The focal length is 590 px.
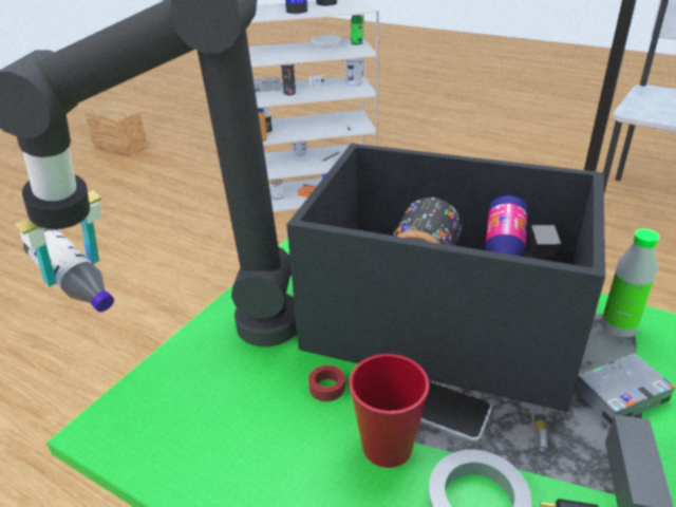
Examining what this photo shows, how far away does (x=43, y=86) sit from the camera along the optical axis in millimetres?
649

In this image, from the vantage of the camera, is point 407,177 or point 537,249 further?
point 407,177

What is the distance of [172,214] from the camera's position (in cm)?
270.9

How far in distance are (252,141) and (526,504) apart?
521 mm

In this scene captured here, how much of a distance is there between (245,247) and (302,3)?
1.745m

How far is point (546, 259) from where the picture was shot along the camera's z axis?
848mm

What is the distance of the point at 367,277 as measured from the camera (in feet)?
2.498

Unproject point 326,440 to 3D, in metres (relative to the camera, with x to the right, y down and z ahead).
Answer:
(-0.014, 0.236, 0.747)

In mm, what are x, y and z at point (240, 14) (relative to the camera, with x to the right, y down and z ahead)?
(-103, -252, 625)

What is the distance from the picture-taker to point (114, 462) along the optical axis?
2.399 ft

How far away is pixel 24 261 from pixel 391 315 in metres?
2.138

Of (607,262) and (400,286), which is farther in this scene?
(607,262)

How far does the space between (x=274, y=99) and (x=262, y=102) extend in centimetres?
5.6

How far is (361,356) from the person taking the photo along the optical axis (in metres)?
0.845

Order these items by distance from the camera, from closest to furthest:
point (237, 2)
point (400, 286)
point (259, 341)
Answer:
point (237, 2), point (400, 286), point (259, 341)

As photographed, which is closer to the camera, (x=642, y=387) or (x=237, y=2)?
(x=237, y=2)

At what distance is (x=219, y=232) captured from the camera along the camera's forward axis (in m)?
2.570

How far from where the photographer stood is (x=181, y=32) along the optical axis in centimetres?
64.1

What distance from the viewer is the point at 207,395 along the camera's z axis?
0.816 m

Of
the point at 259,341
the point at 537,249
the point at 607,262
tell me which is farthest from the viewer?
the point at 607,262

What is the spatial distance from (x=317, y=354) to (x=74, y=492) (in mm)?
1051

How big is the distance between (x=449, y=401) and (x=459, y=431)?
4.8 cm

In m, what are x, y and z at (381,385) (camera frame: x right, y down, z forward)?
(0.054, 0.161, 0.728)
